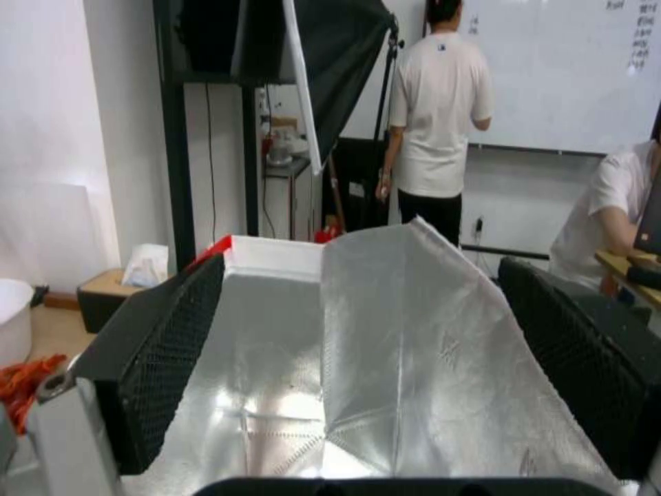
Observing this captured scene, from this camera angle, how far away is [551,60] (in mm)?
1957

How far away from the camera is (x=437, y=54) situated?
160.9cm

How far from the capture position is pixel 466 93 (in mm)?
1634

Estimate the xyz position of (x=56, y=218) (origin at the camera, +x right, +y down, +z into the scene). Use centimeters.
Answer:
(-60.3, -5.2, 71.6)

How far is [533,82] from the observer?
199.9 centimetres

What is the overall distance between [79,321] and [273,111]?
75.66 inches

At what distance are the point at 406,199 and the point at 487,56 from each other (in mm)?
870

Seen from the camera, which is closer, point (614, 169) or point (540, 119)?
point (614, 169)

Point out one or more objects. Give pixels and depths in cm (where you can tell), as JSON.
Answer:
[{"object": "monitor", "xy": [655, 228]}, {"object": "whiteboard", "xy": [571, 68], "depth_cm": 195.2}, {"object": "stand", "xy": [331, 68], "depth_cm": 109.8}]

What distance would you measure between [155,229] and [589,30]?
2374mm

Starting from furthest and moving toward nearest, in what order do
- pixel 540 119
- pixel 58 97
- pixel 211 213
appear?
pixel 540 119 → pixel 211 213 → pixel 58 97

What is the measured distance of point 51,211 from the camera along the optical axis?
0.713 meters

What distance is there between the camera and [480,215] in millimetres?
2618

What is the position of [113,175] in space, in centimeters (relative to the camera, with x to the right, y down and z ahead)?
(-49.1, -12.6, 73.6)

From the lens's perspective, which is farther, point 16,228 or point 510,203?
point 510,203

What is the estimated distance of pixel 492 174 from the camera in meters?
2.521

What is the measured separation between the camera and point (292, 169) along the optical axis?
175.1 cm

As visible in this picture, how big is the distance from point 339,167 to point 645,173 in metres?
1.785
